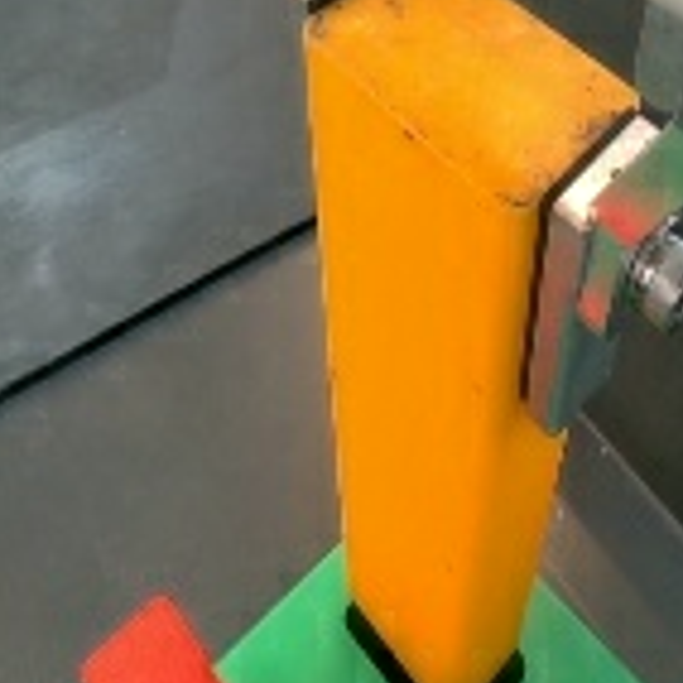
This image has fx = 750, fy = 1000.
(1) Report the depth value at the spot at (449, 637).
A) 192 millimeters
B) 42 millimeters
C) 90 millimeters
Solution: A)
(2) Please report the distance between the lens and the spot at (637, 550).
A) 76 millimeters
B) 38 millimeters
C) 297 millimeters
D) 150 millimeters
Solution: C)
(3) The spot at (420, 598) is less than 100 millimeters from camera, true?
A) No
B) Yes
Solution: A)
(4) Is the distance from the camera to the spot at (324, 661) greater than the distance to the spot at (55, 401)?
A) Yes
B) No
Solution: B)
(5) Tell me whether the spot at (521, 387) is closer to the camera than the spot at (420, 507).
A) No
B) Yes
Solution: B)
